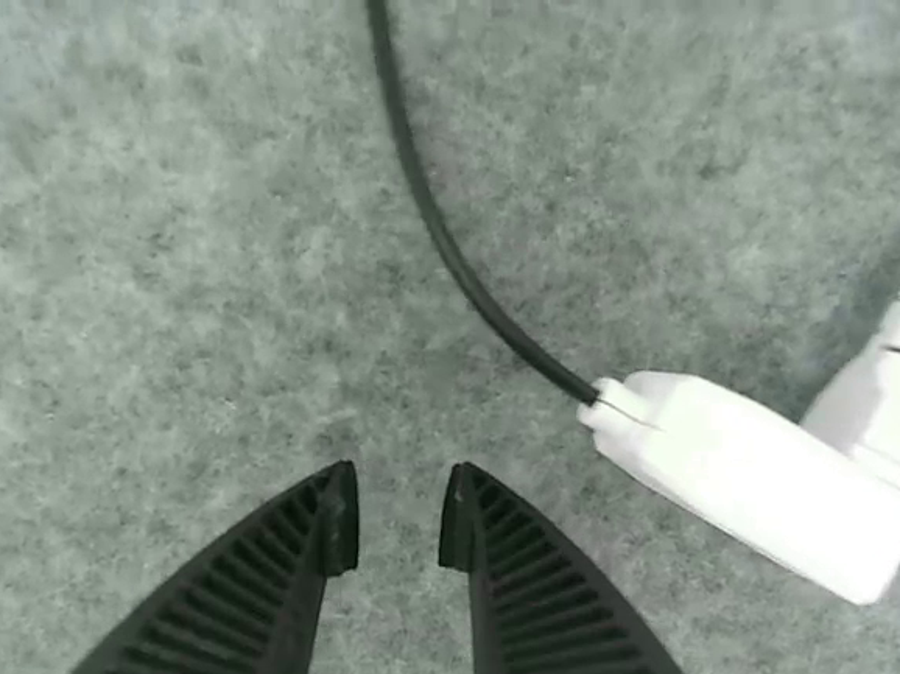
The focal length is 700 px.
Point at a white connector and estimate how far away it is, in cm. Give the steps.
Location: (721, 455)
Endpoints: (717, 525), (781, 416)
Size in the image = √((781 - 717)² + (525 - 416)²) = 126 px
Physical size ≈ 2.2 cm
Depth = focal length × physical size / size in the image = 700 × 2.2 / 126 = 12.2 cm
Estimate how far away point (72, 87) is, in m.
0.137
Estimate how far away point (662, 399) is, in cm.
12.3
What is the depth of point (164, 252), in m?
0.139
